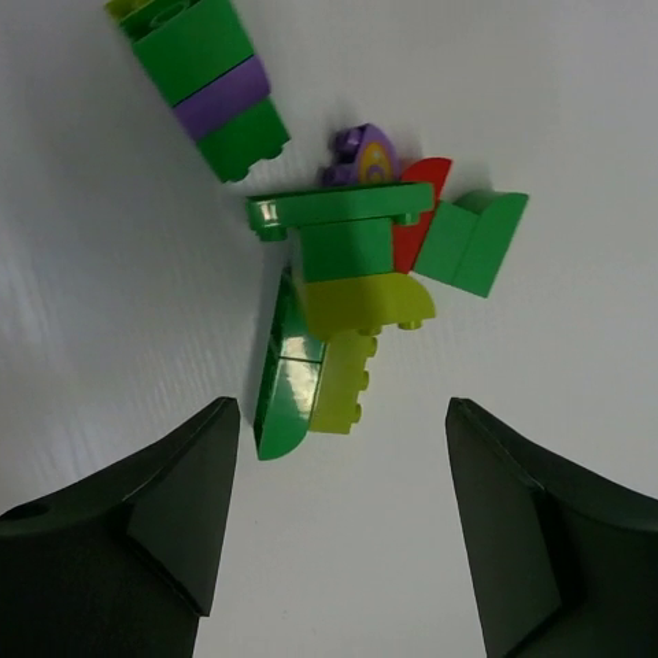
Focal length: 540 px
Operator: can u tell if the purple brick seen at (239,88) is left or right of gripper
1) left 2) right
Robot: 1
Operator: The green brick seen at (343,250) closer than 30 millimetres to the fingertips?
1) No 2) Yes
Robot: 1
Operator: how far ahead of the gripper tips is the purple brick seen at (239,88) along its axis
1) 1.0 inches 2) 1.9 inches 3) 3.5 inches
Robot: 3
